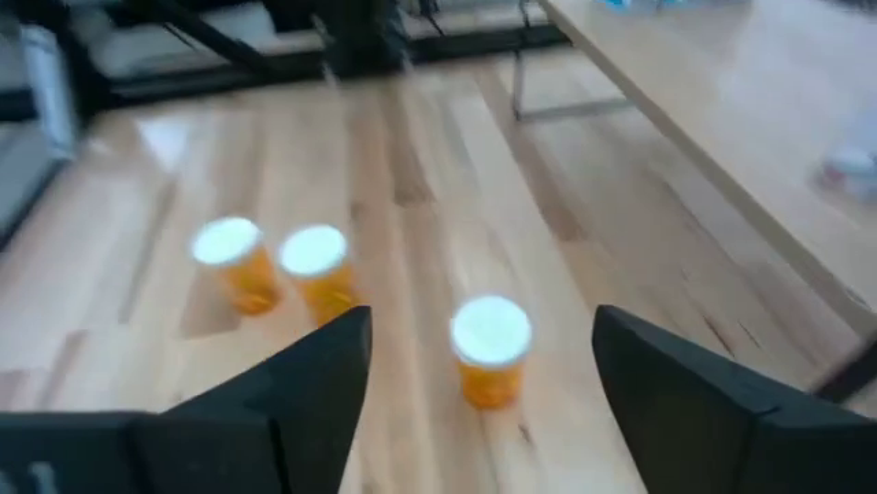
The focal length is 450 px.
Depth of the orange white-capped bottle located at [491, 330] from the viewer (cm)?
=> About 25.2 cm.
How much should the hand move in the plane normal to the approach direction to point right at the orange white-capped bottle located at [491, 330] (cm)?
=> 1.4 cm right, 7.4 cm down.
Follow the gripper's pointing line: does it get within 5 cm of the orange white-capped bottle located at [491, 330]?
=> No.
